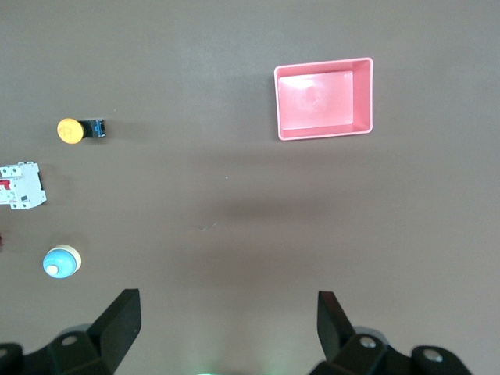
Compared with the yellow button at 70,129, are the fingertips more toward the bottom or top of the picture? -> Bottom.
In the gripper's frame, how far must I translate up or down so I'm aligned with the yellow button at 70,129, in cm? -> Up: 11.6 cm.
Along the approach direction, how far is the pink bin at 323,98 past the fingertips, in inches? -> About 14.6 in.
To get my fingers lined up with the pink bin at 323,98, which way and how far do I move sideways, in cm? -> Right: 13.7 cm.
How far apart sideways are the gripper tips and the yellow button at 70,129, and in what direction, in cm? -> Left: 26.4 cm.
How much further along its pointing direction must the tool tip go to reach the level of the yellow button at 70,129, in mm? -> About 313 mm.
